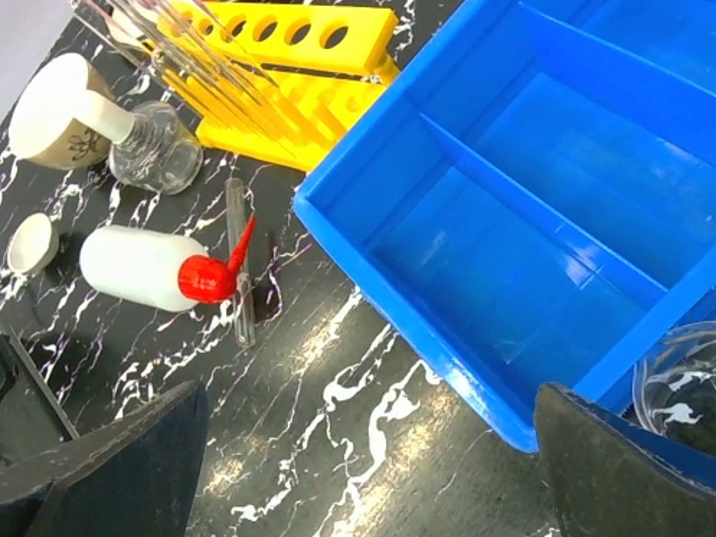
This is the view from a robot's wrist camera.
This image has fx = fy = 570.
Cropping away the upper part of the picture bit by bit, which of the bottle at pixel x=157, y=156 or the red cap at pixel x=205, y=278 is the last to remain?
=> The red cap
Suppose the image is cut down the middle and the two halves trade places. Would the test tube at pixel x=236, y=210 then sit in the right-hand half?
=> Yes
With y growing downward, would a filter keeping objects whose y is smaller than the y of the bottle at pixel x=157, y=156 keep the red cap at pixel x=205, y=278?
=> No
